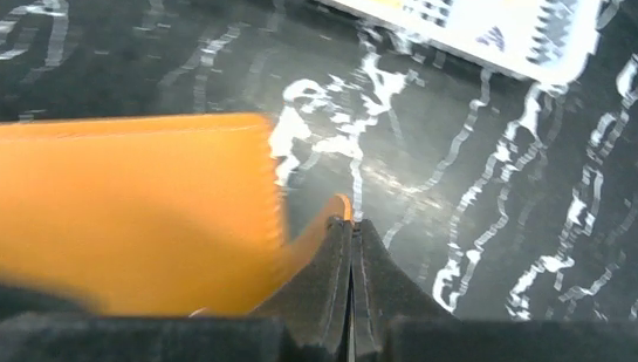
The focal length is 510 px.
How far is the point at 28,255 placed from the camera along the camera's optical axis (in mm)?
111

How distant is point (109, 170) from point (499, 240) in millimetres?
267

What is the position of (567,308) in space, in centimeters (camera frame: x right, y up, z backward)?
(16.7, -8.6, -33.0)

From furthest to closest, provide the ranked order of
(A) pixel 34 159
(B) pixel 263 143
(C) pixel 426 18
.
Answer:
1. (C) pixel 426 18
2. (B) pixel 263 143
3. (A) pixel 34 159

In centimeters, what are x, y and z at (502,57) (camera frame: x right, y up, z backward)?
(10.6, 7.1, -28.3)

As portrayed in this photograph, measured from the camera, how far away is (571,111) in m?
0.33

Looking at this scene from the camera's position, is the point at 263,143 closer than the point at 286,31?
Yes

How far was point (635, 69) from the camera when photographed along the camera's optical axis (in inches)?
13.35

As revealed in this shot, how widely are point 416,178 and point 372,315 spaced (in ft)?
0.80

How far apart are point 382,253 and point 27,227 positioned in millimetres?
76

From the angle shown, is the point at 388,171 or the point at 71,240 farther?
the point at 388,171

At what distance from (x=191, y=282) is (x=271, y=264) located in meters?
0.02

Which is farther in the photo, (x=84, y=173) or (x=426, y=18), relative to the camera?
(x=426, y=18)

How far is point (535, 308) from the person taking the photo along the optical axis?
32.7 cm

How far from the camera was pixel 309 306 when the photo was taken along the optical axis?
3.35 inches

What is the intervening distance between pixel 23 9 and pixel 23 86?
0.04 meters

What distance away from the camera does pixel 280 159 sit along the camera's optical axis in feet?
1.01

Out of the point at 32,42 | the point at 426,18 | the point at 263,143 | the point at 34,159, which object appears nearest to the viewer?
the point at 34,159

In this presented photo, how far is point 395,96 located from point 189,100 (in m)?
0.12

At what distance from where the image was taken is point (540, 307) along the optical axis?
1.074ft

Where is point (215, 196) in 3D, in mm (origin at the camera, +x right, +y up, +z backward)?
(-25, -4, -129)

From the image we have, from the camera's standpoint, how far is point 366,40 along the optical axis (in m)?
0.32

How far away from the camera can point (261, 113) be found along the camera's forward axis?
0.31 metres
